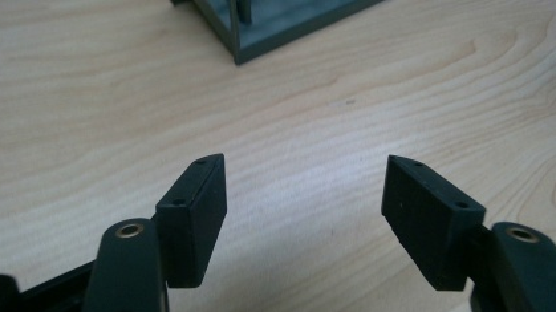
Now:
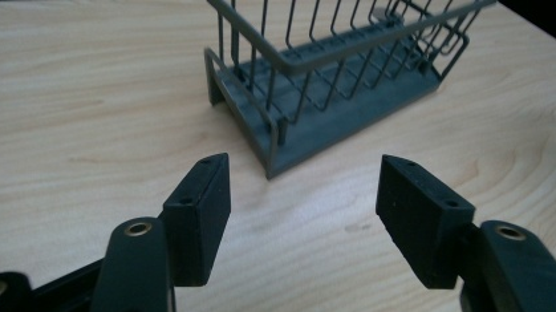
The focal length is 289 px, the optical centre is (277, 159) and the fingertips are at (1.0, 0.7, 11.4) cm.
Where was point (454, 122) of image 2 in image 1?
[446, 8]
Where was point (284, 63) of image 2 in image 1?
out of view
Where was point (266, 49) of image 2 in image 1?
out of view
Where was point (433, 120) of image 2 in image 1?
[422, 7]
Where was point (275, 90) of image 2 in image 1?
out of view
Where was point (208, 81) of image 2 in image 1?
out of view
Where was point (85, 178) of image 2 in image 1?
[28, 74]
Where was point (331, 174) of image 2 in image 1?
[308, 58]
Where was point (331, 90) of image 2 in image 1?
out of view
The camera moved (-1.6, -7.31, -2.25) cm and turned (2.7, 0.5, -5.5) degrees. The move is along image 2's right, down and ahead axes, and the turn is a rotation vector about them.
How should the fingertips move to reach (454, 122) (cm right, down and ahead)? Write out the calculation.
Match in image 1: (446, 8)
Lens distortion: small
Without the rotation = (446, 8) rotated by (-2.7, -0.5, 5.5) degrees = (452, 42)
Disparity in y = 42 - 122 = -80 px
Pixels from centre = 42 - 159 = -117 px
Depth = (focal length * move down - pixels from centre * move ahead) / disparity = (289 * (-7.31) - (-117) * (-2.25)) / (-80) = (-2112.59 - 263.25) / (-80) = -2375.84 / (-80) = 29.7 cm
Right of the camera: about 18.4 cm
Down from the camera: about -3.8 cm
From the fingertips = (right, down, depth) - fingertips = (18.4, -3.8, 29.7) - (1.0, 0.7, 11.4) = (17.4, -4.5, 18.3) cm
Would closing now pinch that exact spot? no
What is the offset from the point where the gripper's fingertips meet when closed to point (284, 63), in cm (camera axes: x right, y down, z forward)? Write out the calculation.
Match in image 1: out of view, so can't triangulate
Depth: about 14.5 cm
Right of the camera = (x - centre x) * depth / focal length = (284 - 277) * 14.5 / 289 = 0.4 cm
Down from the camera = (y - centre y) * depth / focal length = (63 - 159) * 14.5 / 289 = -4.8 cm
From the fingertips = (right, down, depth) - fingertips = (0.4, -4.8, 14.5) - (1.0, 0.7, 11.4) = (-0.6, -5.5, 3.1) cm
Would closing now pinch that exact spot? no
